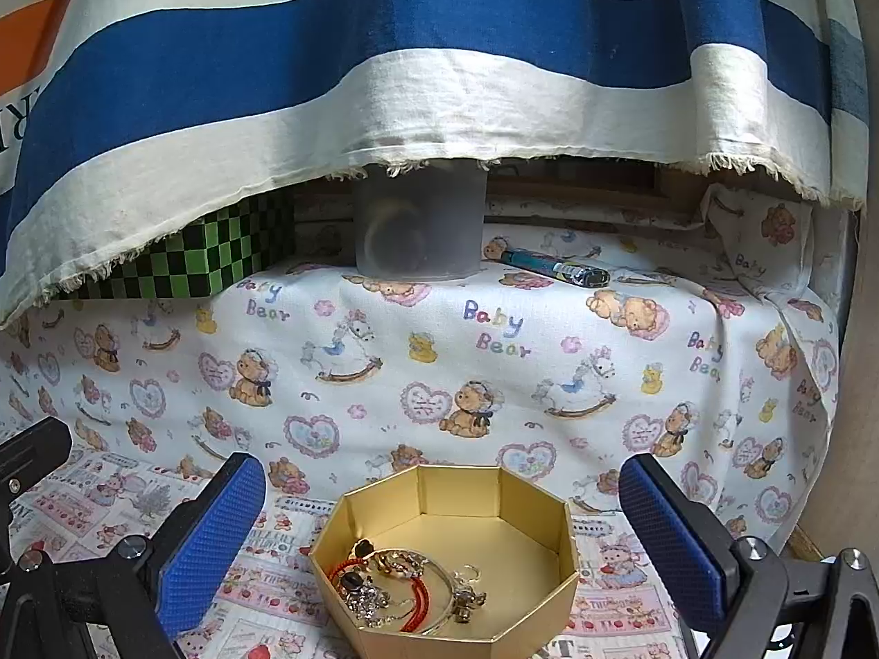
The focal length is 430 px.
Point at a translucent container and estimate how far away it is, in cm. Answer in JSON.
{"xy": [419, 226], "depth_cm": 22.5}
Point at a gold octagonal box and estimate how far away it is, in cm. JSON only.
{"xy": [534, 594], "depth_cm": 18.0}
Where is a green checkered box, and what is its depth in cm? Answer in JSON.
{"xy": [201, 261], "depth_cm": 19.4}
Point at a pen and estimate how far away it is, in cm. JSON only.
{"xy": [554, 268], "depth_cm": 24.2}
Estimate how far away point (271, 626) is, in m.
0.155
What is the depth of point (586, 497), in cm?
25.2
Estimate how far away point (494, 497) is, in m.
0.236
